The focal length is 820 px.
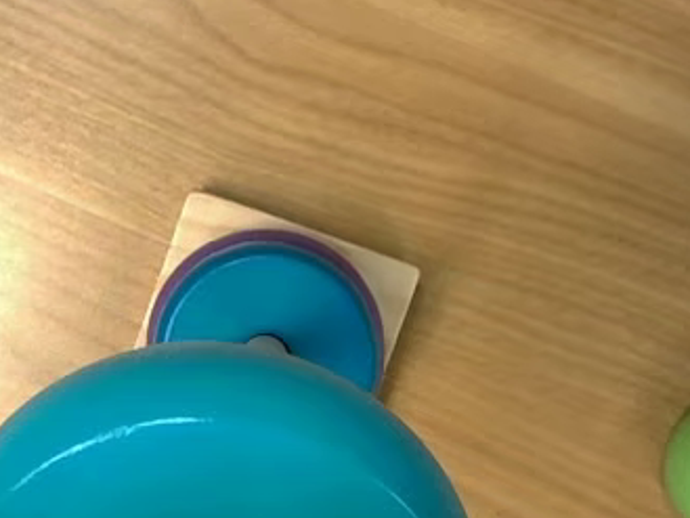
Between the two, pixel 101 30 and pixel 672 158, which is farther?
pixel 672 158

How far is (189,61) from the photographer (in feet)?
0.954

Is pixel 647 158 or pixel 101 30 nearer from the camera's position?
pixel 101 30

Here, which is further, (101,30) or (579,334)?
(579,334)

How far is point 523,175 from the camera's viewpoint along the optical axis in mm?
306

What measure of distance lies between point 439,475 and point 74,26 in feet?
0.803

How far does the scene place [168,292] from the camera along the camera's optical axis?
0.246m

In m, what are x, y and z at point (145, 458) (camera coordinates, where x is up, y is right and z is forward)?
(-0.021, -0.020, 0.081)

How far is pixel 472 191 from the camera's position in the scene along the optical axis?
0.998 feet

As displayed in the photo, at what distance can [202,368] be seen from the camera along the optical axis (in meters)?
0.088

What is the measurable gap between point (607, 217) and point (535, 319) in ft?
0.145

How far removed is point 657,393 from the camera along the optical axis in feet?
1.035

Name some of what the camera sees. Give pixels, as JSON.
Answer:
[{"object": "light blue ring", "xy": [198, 487]}]

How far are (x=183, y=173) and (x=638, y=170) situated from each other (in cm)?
16.2

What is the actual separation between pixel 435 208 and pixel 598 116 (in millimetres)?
66

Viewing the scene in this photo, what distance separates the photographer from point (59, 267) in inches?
11.38

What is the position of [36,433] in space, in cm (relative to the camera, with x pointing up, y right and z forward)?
(-1.9, -3.3, 8.3)

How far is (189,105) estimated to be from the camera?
0.292m
